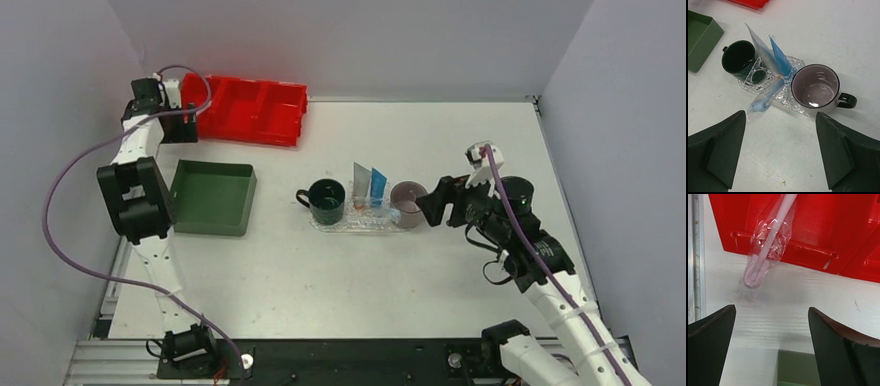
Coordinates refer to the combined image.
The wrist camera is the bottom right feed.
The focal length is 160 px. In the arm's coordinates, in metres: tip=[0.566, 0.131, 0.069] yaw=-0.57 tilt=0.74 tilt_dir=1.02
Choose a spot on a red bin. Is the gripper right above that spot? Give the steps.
Red bin: at (817, 222)
Going straight down, the gripper lands at: (773, 299)
Gap right in the picture: about 0.050 m
Gap up in the picture: about 0.091 m
Picture right, in the arm's axes = (cos(yaw), sin(yaw)) = (cos(-0.57), sin(-0.57)) = (0.842, -0.540)
Picture up, in the arm's axes = (-sin(yaw), cos(yaw)) = (0.540, 0.842)
Move = gap right * picture right + gap up * picture up = 0.050 * (0.842, -0.540) + 0.091 * (0.540, 0.842) = (0.091, 0.050) m
New position = tip + move = (0.566, 0.131) + (0.091, 0.050) = (0.657, 0.181) m
Distance to move = sqrt(0.091^2 + 0.050^2) = 0.104 m
Lined up (within 0.02 m)? 0.104 >= 0.02, so no
